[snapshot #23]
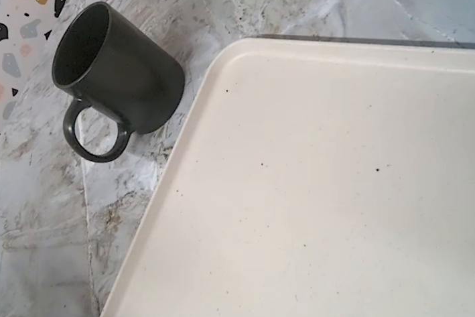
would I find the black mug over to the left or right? left
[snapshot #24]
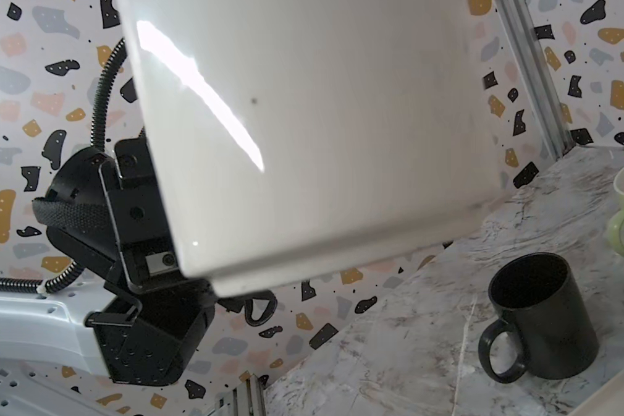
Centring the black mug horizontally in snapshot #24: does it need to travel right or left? left
